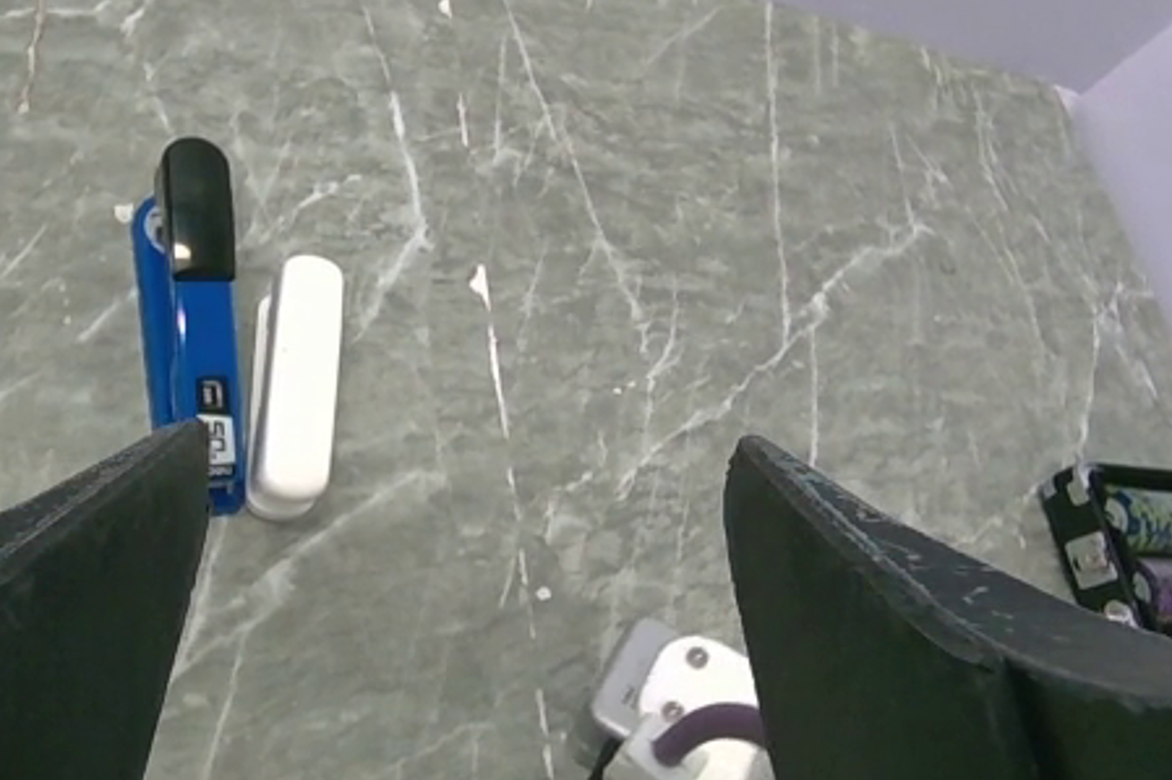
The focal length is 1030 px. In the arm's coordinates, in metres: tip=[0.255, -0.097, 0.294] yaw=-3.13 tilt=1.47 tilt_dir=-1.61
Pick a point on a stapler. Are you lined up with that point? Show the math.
Stapler: pixel (181, 225)
Spot straight below the gripper: (152, 762)
Offset right in the picture ≈ -0.036 m (measured parallel to the ground, though from here the point appears right of the landing spot)
Offset up in the picture ≈ 0.187 m
Picture right, in the arm's axes = (cos(yaw), sin(yaw)) = (cos(-3.13), sin(-3.13)) = (-1.000, -0.012)
Picture up, in the arm's axes = (-sin(yaw), cos(yaw)) = (0.012, -1.000)
Move = offset right · picture right + offset up · picture up = -0.036 · (-1.000, -0.012) + 0.187 · (0.012, -1.000) = (0.038, -0.187) m
Target = tip + move = (0.255, -0.097) + (0.038, -0.187) = (0.293, -0.284) m
Length of the move = √(0.038² + (-0.187)²) = 0.191 m
Lined up (within 0.02 m)? 0.191 ≥ 0.02, so no
